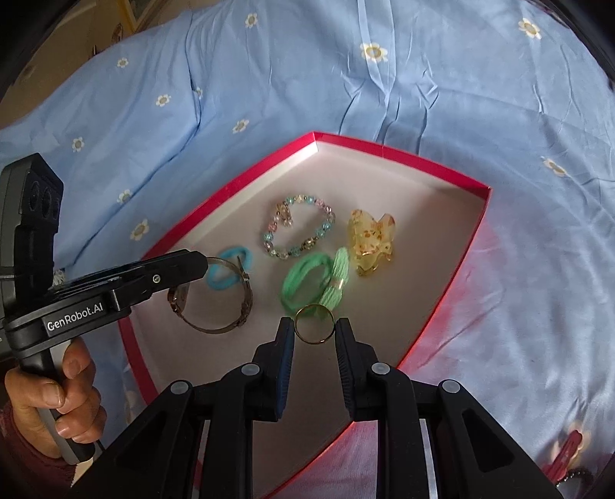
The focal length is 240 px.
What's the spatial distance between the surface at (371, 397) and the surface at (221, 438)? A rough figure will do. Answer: 0.05 meters or so.
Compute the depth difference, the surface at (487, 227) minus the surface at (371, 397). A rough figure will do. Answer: 0.09 meters behind.
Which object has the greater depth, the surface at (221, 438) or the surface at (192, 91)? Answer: The surface at (192, 91) is more distant.
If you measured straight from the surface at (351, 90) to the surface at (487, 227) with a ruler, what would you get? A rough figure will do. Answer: About 0.32 meters, straight-line.
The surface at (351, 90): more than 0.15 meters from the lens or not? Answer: Yes
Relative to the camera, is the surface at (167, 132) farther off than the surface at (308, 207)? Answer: Yes
